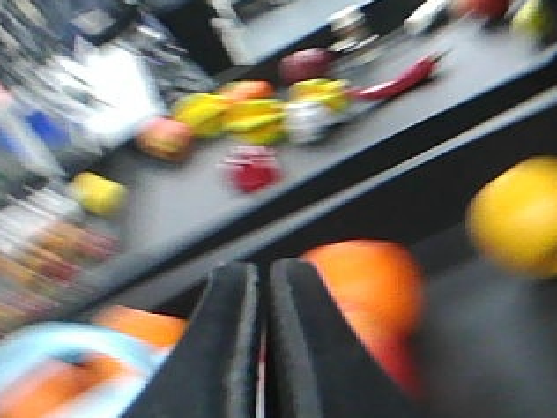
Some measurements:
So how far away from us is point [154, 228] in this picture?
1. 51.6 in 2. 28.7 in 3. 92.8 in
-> 1
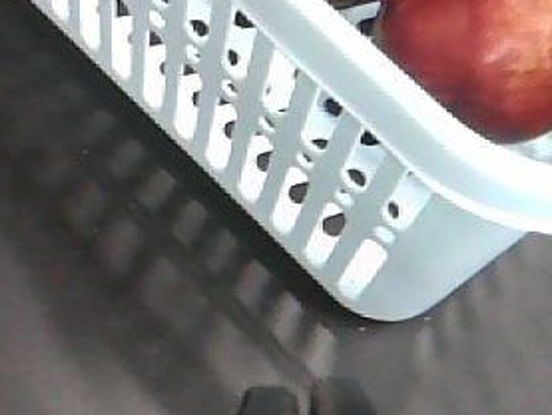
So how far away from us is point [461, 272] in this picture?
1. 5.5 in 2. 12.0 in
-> 2
